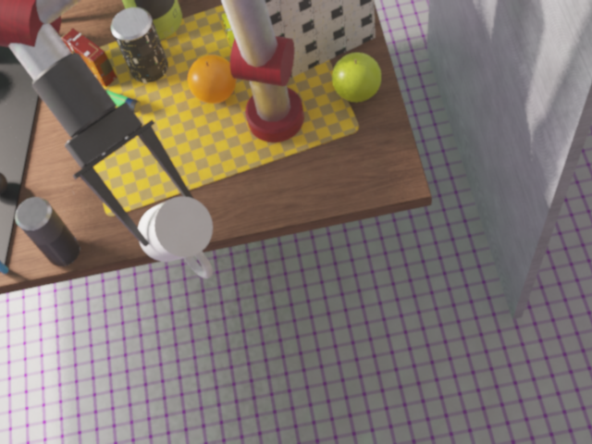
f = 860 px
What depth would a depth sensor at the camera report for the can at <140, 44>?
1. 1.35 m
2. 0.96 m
1. 1.35 m
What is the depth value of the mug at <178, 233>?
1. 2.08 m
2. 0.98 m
2. 0.98 m
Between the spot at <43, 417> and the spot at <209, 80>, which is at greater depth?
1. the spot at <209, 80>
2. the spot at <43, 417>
2. the spot at <43, 417>
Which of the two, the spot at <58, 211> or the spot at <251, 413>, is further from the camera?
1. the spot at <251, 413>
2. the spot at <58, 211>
1. the spot at <251, 413>
